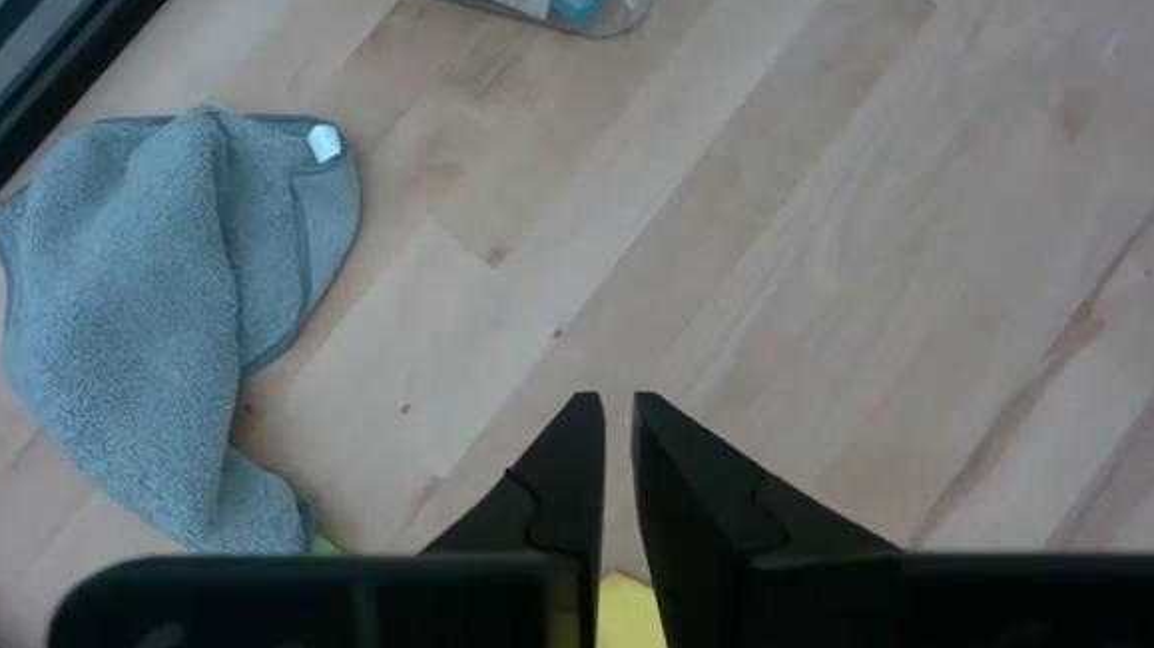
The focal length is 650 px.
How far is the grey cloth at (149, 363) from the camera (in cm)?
31.1
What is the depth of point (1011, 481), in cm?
29.6
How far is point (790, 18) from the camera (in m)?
0.337
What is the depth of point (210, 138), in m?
0.318
